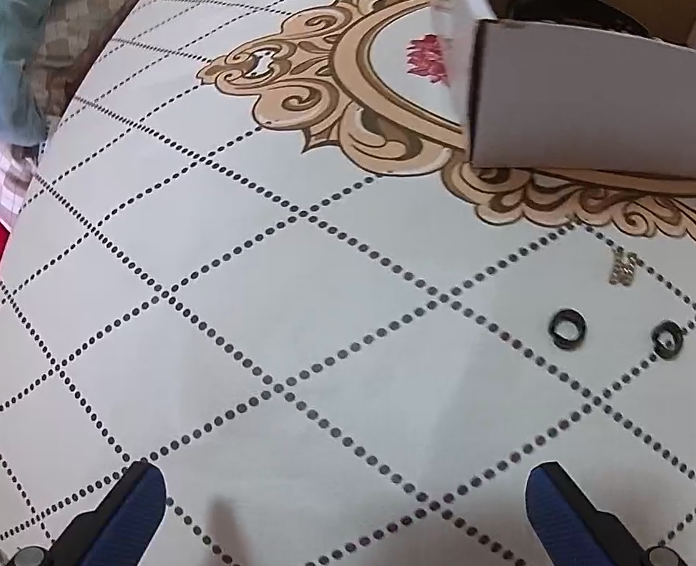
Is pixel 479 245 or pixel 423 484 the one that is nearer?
pixel 423 484

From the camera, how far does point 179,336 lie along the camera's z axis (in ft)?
0.513

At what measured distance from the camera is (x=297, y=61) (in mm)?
214

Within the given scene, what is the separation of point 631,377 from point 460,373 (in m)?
0.062

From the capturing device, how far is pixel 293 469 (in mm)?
131

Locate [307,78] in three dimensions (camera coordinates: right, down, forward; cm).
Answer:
(-2.0, -10.5, 20.6)

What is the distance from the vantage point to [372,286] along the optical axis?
15.3 centimetres

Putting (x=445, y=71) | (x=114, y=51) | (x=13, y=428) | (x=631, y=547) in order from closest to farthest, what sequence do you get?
(x=631, y=547)
(x=13, y=428)
(x=445, y=71)
(x=114, y=51)

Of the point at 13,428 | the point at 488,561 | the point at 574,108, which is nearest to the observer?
the point at 488,561

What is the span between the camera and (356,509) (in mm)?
123

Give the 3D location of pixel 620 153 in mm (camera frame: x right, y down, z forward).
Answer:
(109, -55, 147)

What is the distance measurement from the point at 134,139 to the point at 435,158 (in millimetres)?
157

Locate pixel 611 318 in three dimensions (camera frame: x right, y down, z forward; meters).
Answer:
(0.093, 0.010, 0.135)

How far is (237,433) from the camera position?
13.8cm

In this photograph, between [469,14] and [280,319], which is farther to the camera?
[280,319]

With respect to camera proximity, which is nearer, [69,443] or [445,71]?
[69,443]

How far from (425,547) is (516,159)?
143 mm

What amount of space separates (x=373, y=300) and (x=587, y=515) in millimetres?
97

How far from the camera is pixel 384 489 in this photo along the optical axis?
124 mm

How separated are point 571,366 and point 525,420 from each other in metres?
0.025

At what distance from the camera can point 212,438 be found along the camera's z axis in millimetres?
139

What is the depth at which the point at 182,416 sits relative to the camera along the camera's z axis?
0.143 metres

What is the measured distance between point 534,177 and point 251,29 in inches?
7.56
